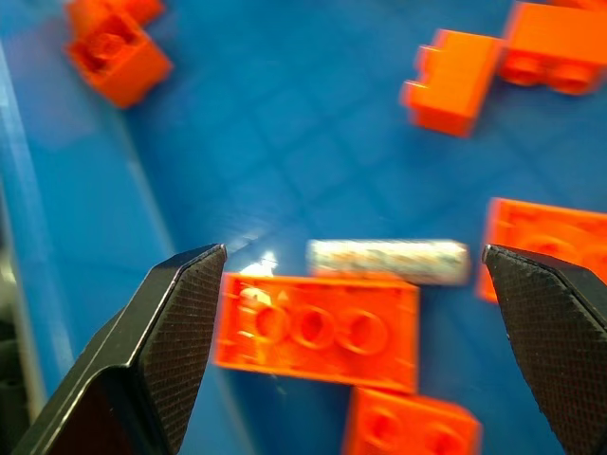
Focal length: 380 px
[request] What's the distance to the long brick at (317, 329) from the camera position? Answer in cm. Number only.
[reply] 12.0
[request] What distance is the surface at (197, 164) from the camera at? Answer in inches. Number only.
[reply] 6.6
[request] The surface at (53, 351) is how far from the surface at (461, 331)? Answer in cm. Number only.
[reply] 11.6
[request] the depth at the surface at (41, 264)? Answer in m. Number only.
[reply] 0.098
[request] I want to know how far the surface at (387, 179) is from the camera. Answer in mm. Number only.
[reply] 147
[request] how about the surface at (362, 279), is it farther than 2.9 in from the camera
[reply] Yes
